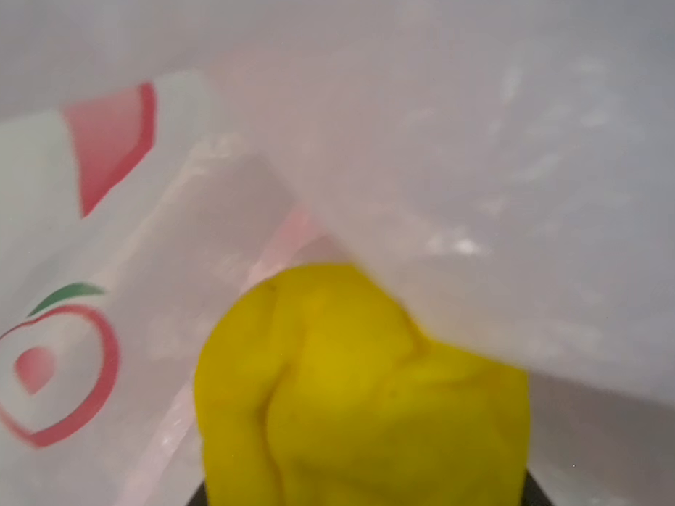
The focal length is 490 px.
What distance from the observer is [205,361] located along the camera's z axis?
0.277 ft

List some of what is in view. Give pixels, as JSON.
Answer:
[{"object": "yellow fruit", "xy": [361, 398]}]

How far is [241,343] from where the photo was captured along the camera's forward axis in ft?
0.269

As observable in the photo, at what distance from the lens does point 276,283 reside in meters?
0.085

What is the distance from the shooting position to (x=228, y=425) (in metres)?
0.080

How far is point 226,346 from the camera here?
0.083 meters
